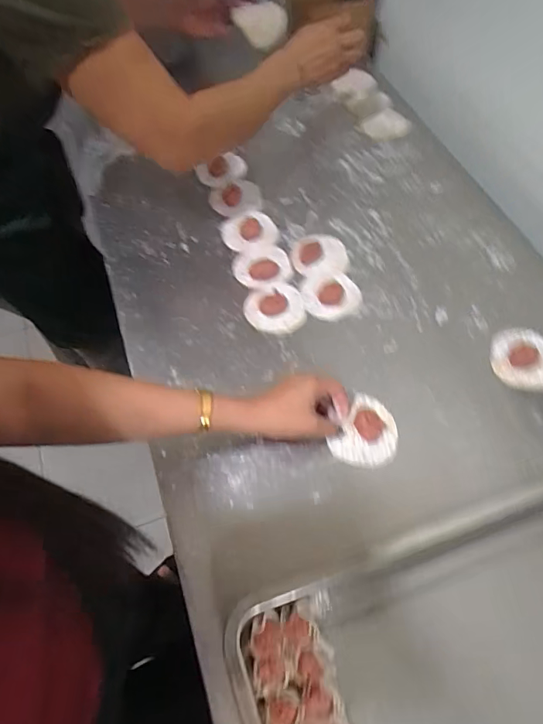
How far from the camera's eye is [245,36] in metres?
0.870

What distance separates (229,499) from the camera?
525 mm

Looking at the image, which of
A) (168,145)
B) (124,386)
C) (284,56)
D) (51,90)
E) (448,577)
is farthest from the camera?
(168,145)

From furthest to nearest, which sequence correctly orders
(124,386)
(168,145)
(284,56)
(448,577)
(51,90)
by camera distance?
1. (168,145)
2. (284,56)
3. (51,90)
4. (448,577)
5. (124,386)

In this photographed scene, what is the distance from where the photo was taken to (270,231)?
2.374 ft

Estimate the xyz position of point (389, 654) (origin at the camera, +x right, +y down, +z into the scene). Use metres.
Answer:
(0.116, 0.287, 0.452)

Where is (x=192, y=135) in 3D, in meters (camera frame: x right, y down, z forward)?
(-0.125, -0.361, 0.735)

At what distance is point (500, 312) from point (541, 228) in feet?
0.855

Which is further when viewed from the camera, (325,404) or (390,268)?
(390,268)

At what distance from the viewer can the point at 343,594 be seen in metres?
0.453

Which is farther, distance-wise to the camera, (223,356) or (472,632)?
(223,356)

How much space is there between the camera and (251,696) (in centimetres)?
39.9

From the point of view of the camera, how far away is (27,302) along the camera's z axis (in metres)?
0.804

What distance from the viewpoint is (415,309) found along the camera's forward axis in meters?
0.628

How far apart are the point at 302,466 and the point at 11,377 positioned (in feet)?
1.022

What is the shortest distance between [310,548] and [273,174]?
2.174 ft

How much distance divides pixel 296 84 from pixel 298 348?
0.409m

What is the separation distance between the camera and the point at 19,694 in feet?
0.653

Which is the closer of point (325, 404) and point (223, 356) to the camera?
point (325, 404)

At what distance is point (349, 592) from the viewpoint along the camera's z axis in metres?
0.454

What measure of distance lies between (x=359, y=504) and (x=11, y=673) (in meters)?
0.361

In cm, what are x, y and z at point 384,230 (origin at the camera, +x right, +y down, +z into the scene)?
(16.9, -19.6, 68.7)

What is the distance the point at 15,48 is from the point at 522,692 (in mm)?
844
